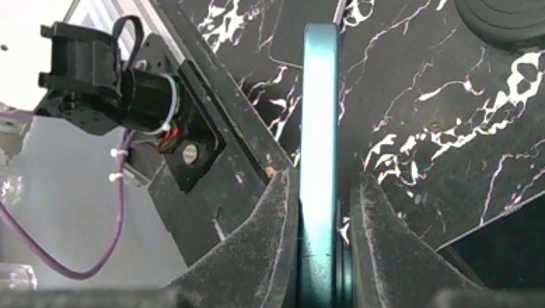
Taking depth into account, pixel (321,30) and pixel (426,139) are 31.2 cm apart.
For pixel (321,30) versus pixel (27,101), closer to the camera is pixel (321,30).
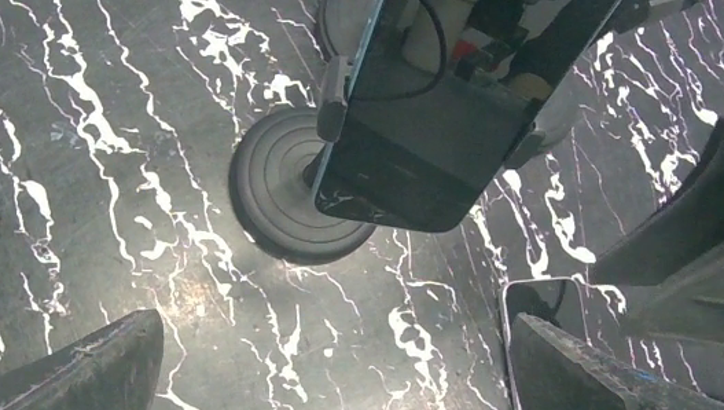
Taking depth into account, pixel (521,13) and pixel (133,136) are 28.6 cm apart.
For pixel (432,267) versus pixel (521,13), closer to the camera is pixel (521,13).
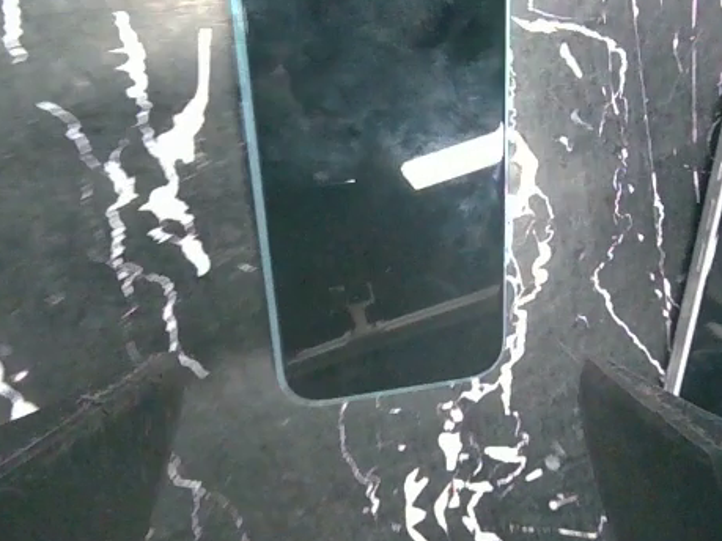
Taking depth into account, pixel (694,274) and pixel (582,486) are 8.8 cm apart.
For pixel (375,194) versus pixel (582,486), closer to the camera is pixel (375,194).
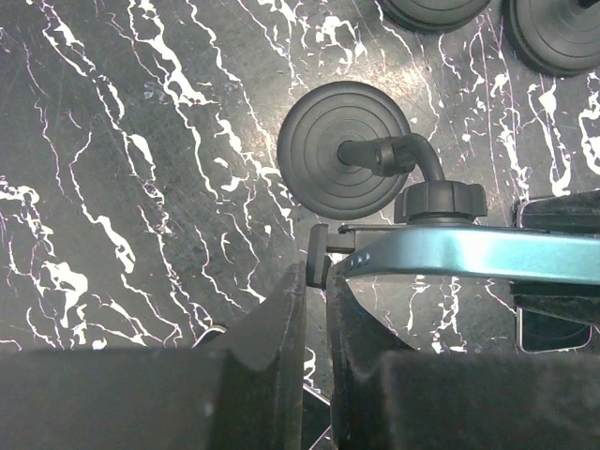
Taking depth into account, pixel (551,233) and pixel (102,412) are 6.5 cm apart.
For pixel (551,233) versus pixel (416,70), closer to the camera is pixel (551,233).
